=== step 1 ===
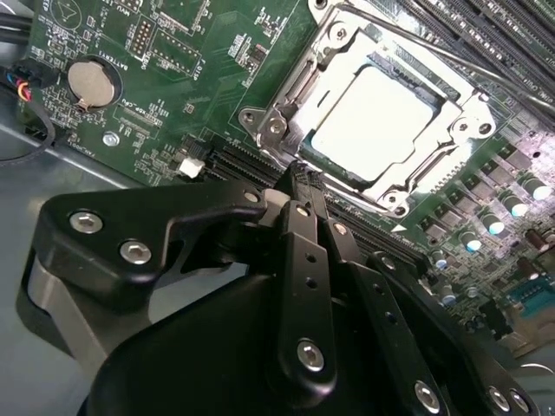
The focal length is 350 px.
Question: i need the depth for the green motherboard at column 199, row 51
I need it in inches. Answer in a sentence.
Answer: Along the camera's viewing axis, the green motherboard at column 199, row 51 is 5.7 inches out.

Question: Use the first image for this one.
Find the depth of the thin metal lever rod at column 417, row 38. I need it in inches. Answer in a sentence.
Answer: The camera sees the thin metal lever rod at column 417, row 38 at a depth of 5.4 inches.

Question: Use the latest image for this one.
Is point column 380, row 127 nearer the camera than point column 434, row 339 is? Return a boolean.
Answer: False

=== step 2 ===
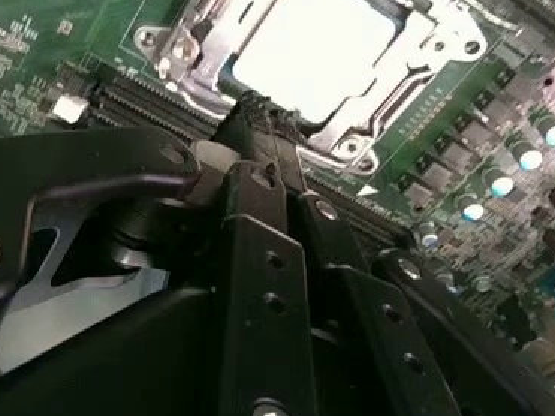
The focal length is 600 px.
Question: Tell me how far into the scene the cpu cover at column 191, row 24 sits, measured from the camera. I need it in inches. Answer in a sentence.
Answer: Seen from the camera, the cpu cover at column 191, row 24 lies at a depth of 7.4 inches.

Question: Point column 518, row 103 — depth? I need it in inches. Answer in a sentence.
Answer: Along the camera's viewing axis, point column 518, row 103 is 8.4 inches out.

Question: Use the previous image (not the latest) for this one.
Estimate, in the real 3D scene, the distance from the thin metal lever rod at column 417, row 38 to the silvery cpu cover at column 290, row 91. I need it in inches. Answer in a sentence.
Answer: The straight-line distance between the thin metal lever rod at column 417, row 38 and the silvery cpu cover at column 290, row 91 is 2.1 inches.

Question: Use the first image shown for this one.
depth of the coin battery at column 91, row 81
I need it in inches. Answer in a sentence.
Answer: From the lens, the coin battery at column 91, row 81 is about 5.8 inches away.

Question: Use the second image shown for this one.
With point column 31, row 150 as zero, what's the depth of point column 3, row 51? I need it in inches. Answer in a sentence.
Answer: Measured from the camera, point column 3, row 51 sits behind point column 31, row 150 by 4.2 inches.

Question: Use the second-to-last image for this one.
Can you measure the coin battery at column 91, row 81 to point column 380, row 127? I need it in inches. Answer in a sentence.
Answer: The segment joining the coin battery at column 91, row 81 and point column 380, row 127 has a length of 5.0 inches.

